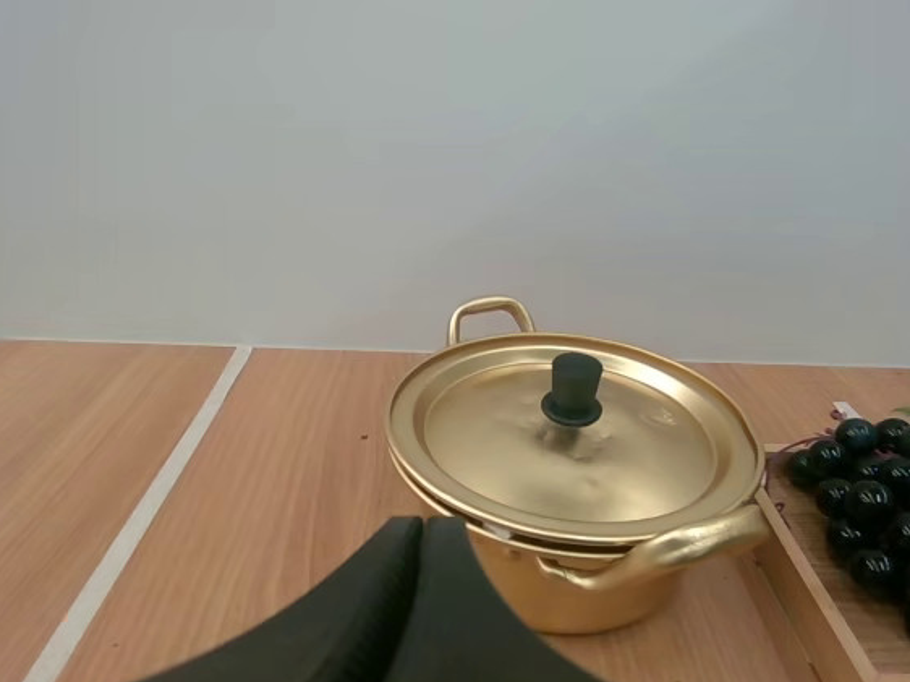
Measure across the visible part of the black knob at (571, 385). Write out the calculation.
True size: about 3.4 cm
Endpoints: (571, 352), (571, 426)
Size in pixels = 426 - 352 = 74 px
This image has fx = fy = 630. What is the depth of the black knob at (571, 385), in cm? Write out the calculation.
Depth = focal length * true size / size in pixels = 630 * 3.4 / 74 = 28.9 cm
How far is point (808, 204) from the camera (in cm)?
45.0
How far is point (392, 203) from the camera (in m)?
0.438
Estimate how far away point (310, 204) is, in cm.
43.7
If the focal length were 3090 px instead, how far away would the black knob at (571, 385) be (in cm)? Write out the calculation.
Depth = focal length * true size / size in pixels = 3090 * 3.4 / 74 = 142.0 cm
